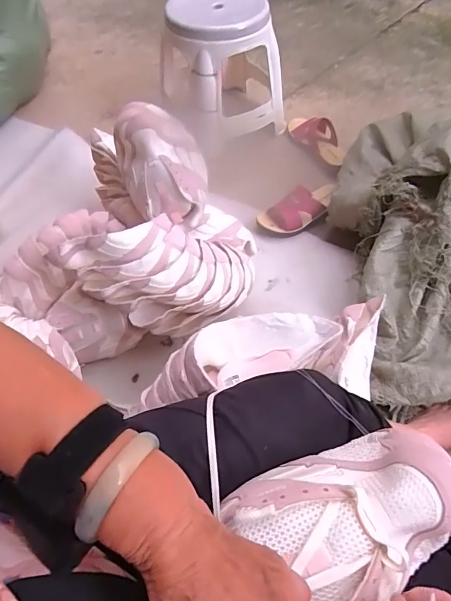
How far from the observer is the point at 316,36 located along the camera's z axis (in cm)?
146.3

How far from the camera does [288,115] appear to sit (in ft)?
4.025

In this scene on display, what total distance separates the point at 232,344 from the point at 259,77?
3.221ft

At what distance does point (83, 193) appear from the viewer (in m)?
1.158

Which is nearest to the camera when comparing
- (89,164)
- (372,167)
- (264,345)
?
(264,345)

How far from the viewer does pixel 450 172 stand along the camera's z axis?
744 millimetres

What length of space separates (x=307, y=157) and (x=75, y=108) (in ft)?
2.648

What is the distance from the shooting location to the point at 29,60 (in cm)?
108.8

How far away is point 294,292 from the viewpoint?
897mm

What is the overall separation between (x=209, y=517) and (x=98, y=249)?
49.9 centimetres

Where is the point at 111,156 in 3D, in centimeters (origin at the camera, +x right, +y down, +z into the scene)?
(-22.8, -28.8, 83.8)

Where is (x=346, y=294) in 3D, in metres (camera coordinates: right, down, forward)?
(0.256, -0.013, 0.884)

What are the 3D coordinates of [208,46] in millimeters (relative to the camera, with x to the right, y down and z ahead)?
(-37, -562, 926)

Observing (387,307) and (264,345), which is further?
(387,307)

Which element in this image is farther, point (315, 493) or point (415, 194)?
point (415, 194)

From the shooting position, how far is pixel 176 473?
258mm

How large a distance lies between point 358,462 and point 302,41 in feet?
4.889

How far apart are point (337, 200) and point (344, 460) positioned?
25.58 inches

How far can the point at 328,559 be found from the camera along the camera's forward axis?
11.45 inches

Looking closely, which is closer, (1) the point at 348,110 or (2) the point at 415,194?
(2) the point at 415,194

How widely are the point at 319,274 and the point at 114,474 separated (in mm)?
744

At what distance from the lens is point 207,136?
111.3 centimetres

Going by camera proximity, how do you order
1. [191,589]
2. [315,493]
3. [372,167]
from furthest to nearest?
[372,167] → [315,493] → [191,589]
